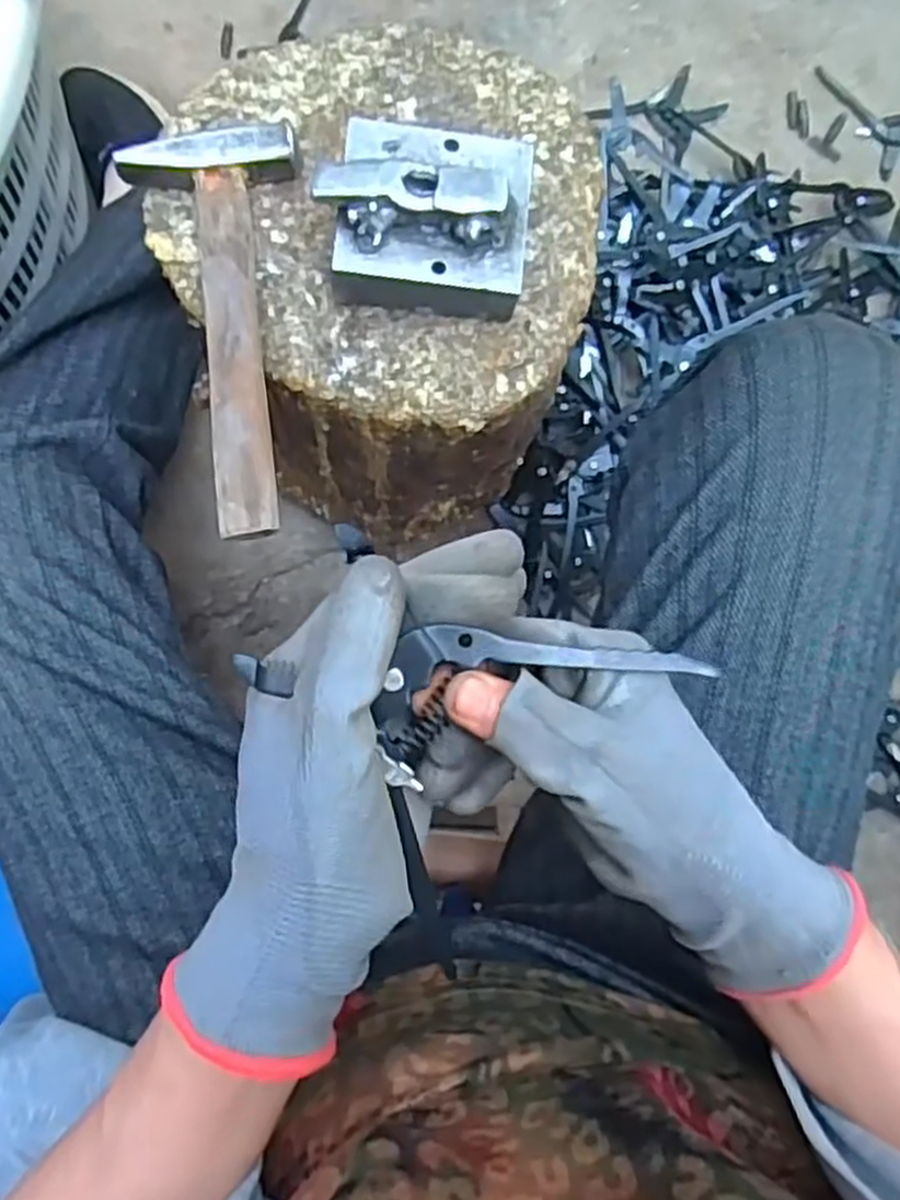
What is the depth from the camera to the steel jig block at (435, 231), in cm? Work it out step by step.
Edge pixels: (311, 194), (531, 194)
Physical size across the line of sight ≈ 10.8 cm
Apparent size = 531 − 311 = 220 px
Focal length ≈ 830 px
Distance = focal length × physical size ÷ apparent size = 830 × 10.8 ÷ 220 = 40.7 cm
